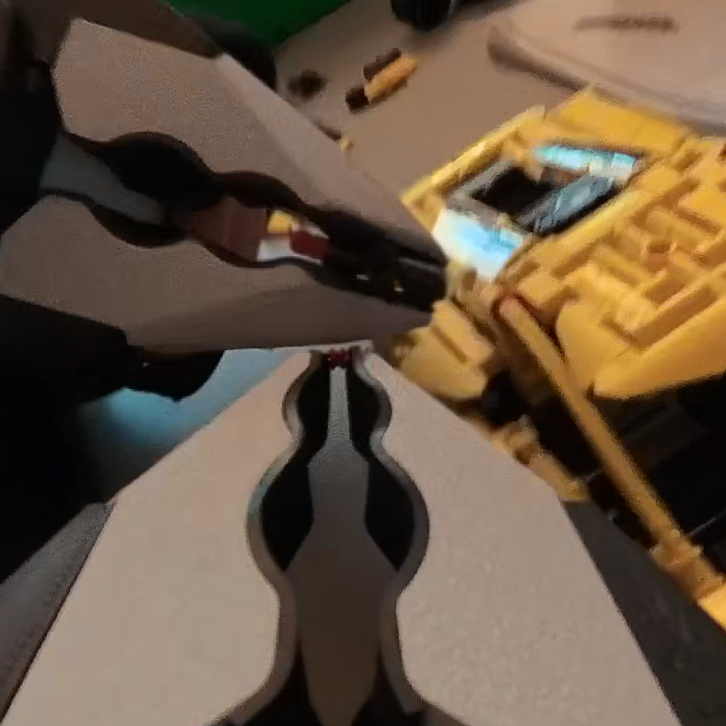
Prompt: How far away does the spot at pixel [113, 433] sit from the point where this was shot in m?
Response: 0.336 m.

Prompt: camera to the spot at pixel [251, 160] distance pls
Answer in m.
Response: 0.154 m.

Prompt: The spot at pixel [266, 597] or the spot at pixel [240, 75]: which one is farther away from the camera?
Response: The spot at pixel [240, 75].

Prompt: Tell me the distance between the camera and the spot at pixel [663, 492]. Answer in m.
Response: 0.162 m.

